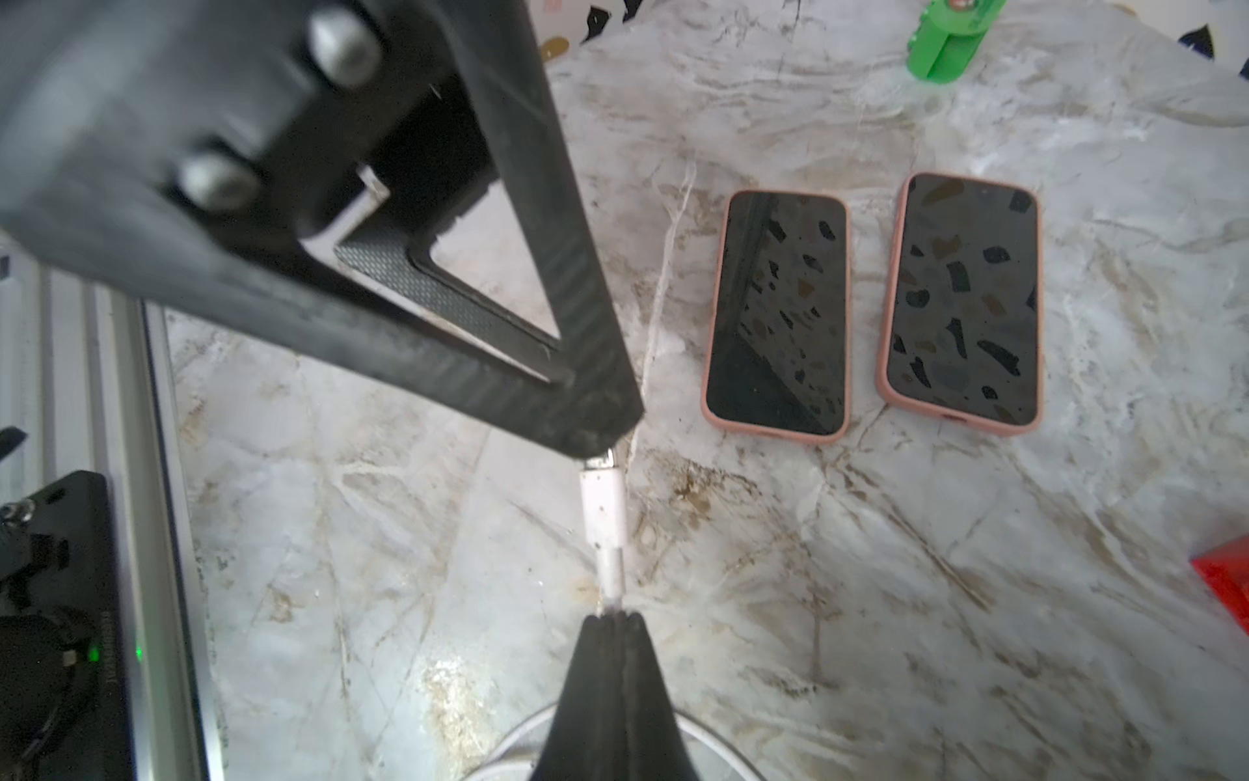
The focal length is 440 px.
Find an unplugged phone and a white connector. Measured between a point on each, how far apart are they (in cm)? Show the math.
Unplugged phone: pixel (778, 362), depth ≈ 23.5 cm
White connector: pixel (609, 511), depth ≈ 9.3 cm
Offset in the image plane ≈ 9.6 cm
Depth offset = 23.5 - 9.3 = 14.2 cm
Distance = √(offset in the image plane² + depth offset²) = √(9.6² + 14.2²) = 17.1 cm
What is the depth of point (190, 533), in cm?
23.9
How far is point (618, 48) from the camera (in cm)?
36.0
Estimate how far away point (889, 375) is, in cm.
22.8
